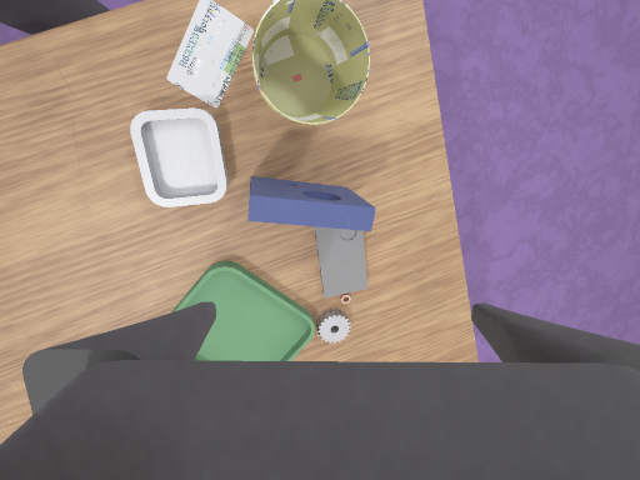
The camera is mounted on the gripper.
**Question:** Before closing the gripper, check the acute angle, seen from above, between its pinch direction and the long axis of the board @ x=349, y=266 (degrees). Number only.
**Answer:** 82

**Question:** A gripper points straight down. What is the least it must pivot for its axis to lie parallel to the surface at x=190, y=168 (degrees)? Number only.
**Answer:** 90

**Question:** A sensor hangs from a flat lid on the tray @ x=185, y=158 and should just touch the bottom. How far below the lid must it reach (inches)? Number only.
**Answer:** 0.7

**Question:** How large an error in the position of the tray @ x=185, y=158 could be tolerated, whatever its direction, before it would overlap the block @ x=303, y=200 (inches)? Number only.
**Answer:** 1.0

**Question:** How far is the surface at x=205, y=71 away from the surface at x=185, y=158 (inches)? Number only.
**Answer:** 3.5

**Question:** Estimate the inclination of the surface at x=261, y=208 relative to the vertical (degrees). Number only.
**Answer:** 90

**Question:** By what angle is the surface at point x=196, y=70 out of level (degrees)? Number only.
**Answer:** 0

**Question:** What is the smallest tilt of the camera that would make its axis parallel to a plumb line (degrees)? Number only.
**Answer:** 23

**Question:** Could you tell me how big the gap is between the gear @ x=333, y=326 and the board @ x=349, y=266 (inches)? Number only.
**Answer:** 1.0

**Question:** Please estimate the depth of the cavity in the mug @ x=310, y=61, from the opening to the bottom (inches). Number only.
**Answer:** 3.8

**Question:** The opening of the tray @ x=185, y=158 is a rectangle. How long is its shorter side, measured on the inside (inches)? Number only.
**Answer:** 2.5

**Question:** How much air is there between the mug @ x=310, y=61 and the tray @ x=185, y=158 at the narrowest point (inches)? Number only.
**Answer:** 2.1

